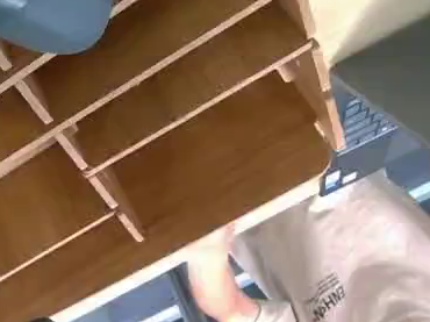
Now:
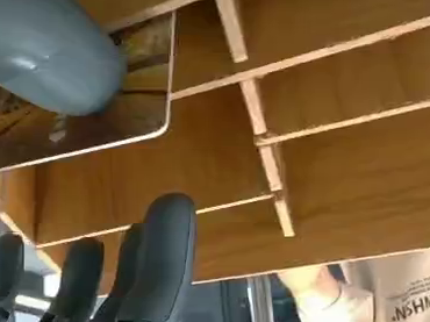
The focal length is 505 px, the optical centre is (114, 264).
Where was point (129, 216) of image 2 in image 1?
[17, 260]
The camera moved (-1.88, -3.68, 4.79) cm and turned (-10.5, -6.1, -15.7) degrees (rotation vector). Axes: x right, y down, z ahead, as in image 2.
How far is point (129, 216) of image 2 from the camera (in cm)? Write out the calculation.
In image 1: (17, 260)
Lens distortion: small
Corrected for the turn = (17, 260) rotated by (10.5, 6.1, 15.7) degrees = (87, 149)
Shift in y = 149 - 216 = -67 px
Pixels from centre = 149 - 264 = -115 px
Depth = (focal length × move down - pixels from centre × move ahead) / shift = (505 × (-3.68) - (-115) × 4.79) / (-67) = (-1858.4 - (-550.85)) / (-67) = -1307.55 / (-67) = 19.5 cm
